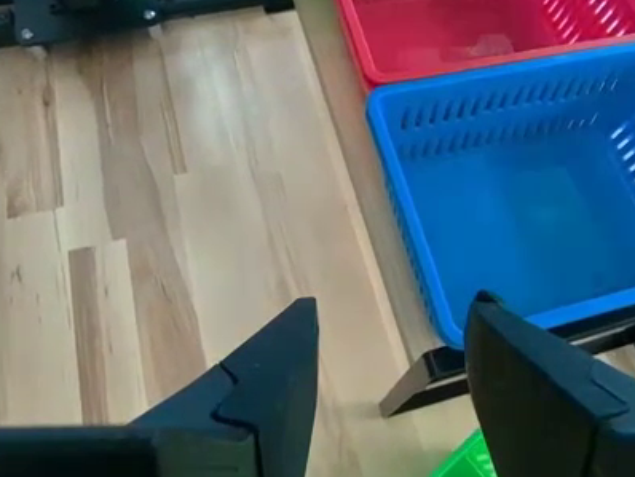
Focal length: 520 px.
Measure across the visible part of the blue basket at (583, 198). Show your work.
Actual size ≈ 13.0 cm
Opposite edges: (550, 57), (620, 306)
Size in the image = sqrt((620 - 550)^2 + (306 - 57)^2) = 259 px
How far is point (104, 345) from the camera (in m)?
0.379
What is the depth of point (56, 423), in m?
0.361
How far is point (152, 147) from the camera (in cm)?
45.1
